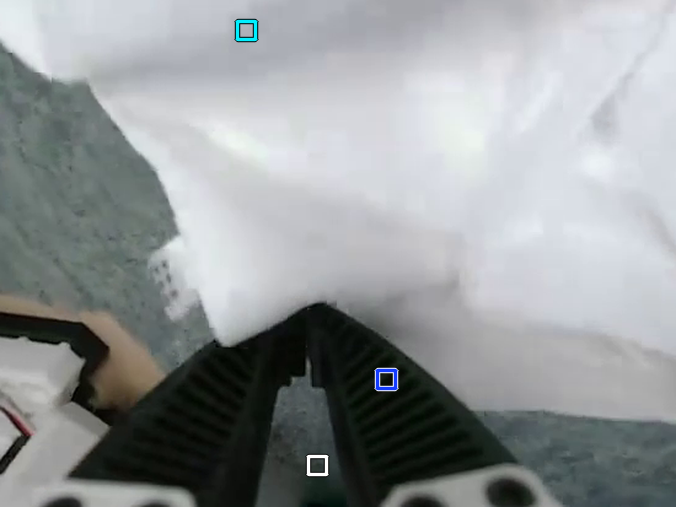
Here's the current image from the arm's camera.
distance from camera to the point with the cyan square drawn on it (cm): 11.3
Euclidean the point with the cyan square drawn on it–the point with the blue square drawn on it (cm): 7.5
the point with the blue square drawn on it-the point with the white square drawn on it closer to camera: point with the blue square drawn on it
